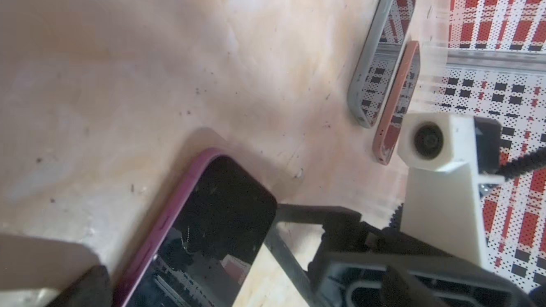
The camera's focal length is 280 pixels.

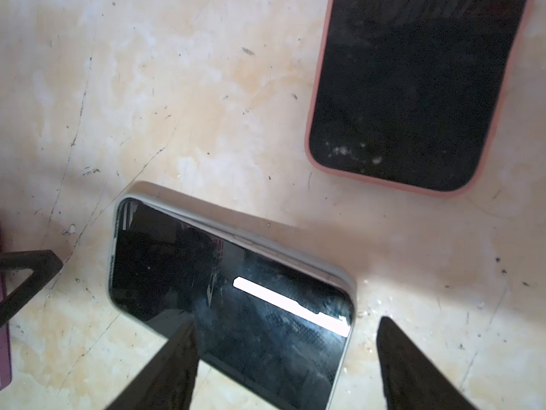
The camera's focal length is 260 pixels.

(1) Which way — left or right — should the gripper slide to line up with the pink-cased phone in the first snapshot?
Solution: Left.
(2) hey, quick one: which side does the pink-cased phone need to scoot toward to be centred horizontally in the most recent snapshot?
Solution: Left.
